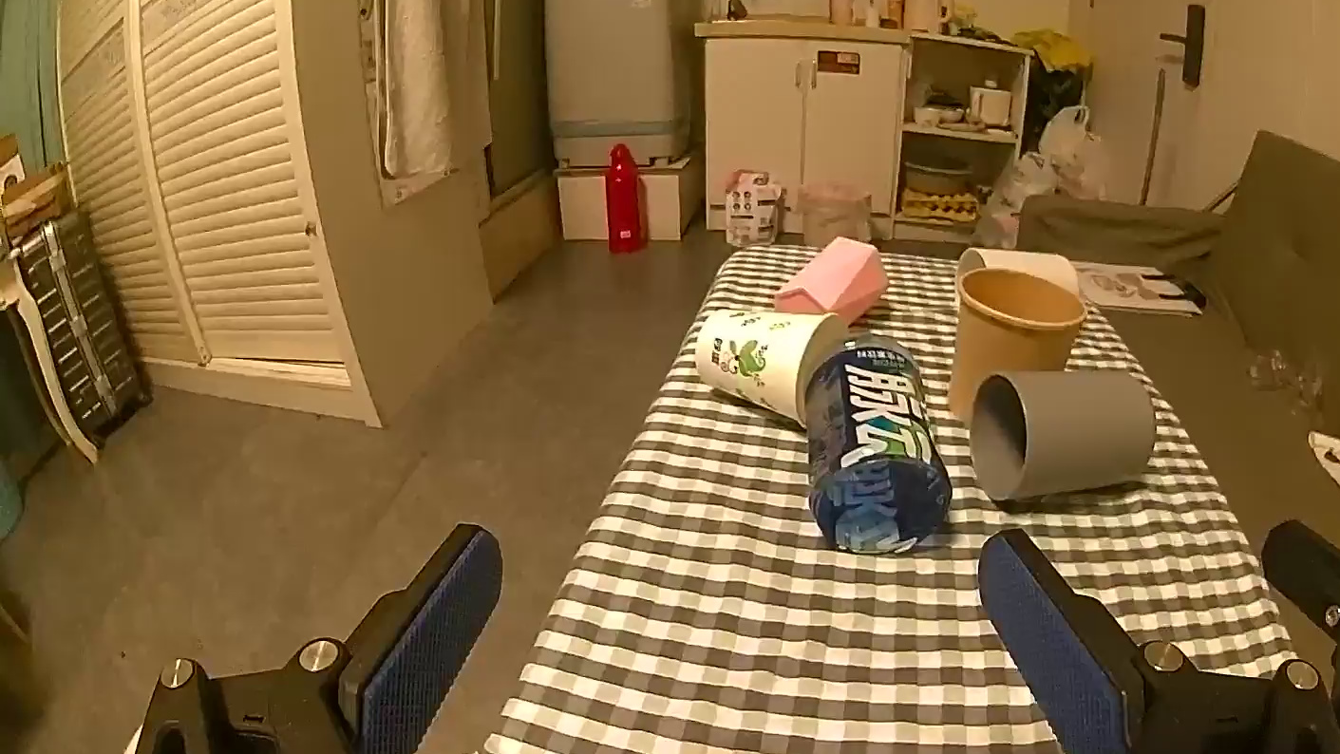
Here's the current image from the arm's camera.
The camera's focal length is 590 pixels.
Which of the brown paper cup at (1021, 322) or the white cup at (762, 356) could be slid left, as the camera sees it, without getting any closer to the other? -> the white cup
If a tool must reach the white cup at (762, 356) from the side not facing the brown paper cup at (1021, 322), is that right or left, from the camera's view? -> left
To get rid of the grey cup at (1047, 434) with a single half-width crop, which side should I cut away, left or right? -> right
